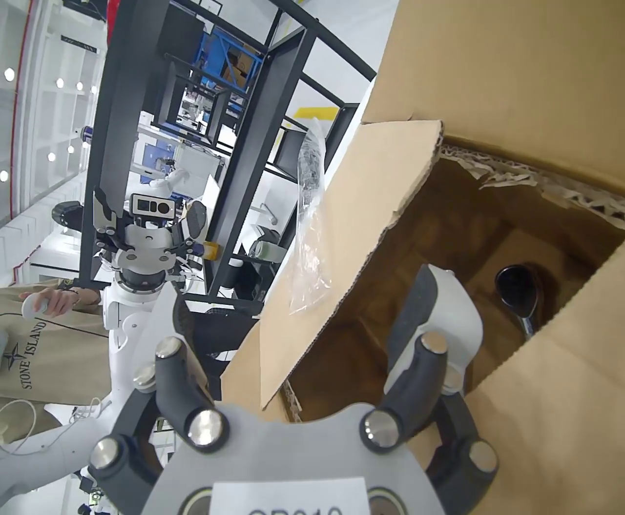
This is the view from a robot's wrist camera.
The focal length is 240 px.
Question: Along the viewing direction, how far away is the dark spoon-like utensil at (x=518, y=291), in inches?
Answer: 7.6 inches

Question: Would you say the point at (x=104, y=424) or the point at (x=281, y=77) is farther from the camera?
Answer: the point at (x=281, y=77)

Question: I'd like the distance from the camera to the point at (x=536, y=141). In inches, please.
Answer: 3.5 inches

